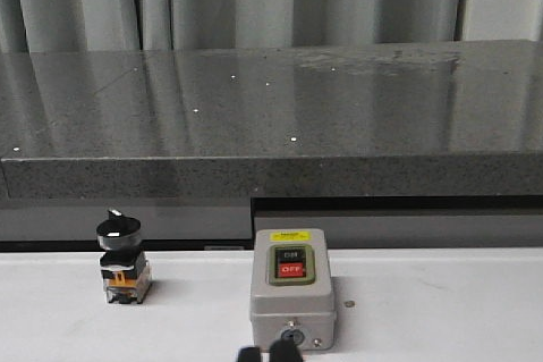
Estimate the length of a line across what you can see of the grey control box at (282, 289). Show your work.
Real size ≈ 5.6 cm
Opposite edges: (251, 289), (332, 289)
Size in pixels = 332 − 251 = 81 px
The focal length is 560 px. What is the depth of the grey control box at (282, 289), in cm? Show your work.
Distance from the camera = focal length × real size ÷ size in pixels = 560 × 5.6 ÷ 81 = 38.7 cm
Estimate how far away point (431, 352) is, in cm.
39.3
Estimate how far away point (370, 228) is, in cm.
52.4
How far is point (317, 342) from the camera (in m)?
0.39
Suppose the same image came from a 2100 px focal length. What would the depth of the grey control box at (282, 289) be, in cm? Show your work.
Distance from the camera = focal length × real size ÷ size in pixels = 2100 × 5.6 ÷ 81 = 145.2 cm
